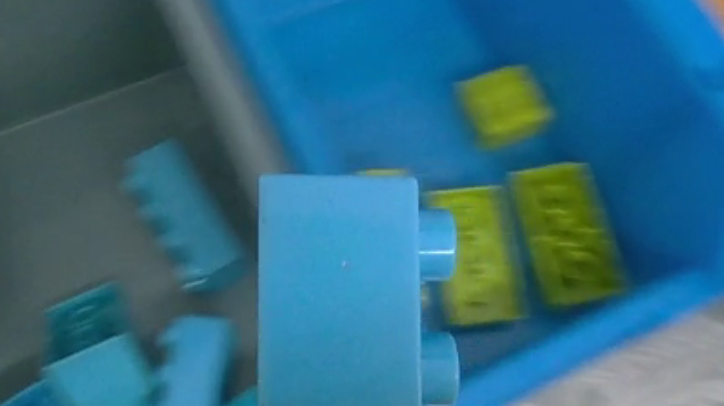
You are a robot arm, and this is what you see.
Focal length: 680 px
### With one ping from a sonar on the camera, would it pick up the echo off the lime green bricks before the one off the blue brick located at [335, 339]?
No.

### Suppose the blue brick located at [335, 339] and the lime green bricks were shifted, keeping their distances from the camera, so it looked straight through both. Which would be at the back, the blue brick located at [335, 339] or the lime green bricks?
The lime green bricks.

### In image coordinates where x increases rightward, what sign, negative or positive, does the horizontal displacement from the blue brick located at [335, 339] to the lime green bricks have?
Positive.

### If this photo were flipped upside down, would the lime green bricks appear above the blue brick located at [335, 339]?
No.

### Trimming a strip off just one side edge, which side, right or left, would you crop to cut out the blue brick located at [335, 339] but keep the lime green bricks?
Left.

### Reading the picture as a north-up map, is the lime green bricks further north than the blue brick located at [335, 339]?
Yes.

